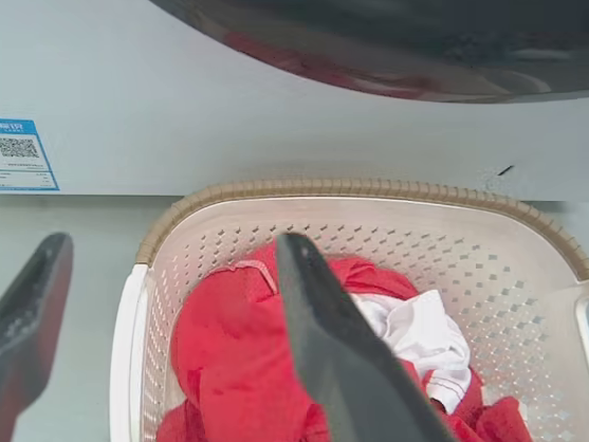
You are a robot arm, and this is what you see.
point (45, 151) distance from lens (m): 0.369
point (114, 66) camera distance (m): 0.294
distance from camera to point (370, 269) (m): 0.428
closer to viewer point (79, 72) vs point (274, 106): point (79, 72)
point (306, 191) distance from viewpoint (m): 0.348
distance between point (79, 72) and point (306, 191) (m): 0.161
